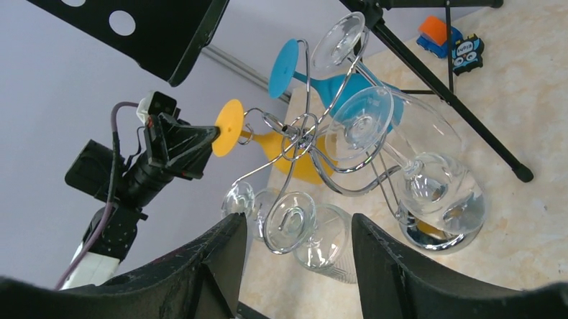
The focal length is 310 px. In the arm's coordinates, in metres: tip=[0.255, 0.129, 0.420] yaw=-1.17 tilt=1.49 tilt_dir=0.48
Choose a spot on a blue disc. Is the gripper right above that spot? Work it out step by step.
Blue disc: pixel (285, 66)
Going straight down, the gripper lands at: (544, 315)
Error right in the picture ≈ -0.089 m
Error up in the picture ≈ 0.251 m
Picture right, in the arm's axes = (cos(yaw), sin(yaw)) = (cos(-1.17), sin(-1.17)) = (0.390, -0.921)
Picture up, in the arm's axes = (-sin(yaw), cos(yaw)) = (0.921, 0.390)
Move = error right × picture right + error up × picture up = -0.089 × (0.390, -0.921) + 0.251 × (0.921, 0.390) = (0.196, 0.180) m
New position = tip + move = (0.255, 0.129) + (0.196, 0.180) = (0.451, 0.309) m
Distance to move = √(0.196² + 0.180²) = 0.266 m
Lined up (within 0.02 m)? 0.266 ≥ 0.02, so no
